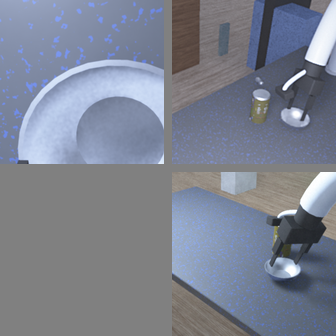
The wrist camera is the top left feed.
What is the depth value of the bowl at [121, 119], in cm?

The camera is 14.7 cm from the bowl at [121, 119].

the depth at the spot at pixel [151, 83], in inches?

About 4.9 in.

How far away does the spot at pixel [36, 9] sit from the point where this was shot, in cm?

The depth is 15.1 cm.

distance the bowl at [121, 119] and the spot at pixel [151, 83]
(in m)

Estimated: 0.035 m.

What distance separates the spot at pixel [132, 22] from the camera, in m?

Around 0.139 m.

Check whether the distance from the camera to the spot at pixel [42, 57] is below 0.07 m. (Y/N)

N

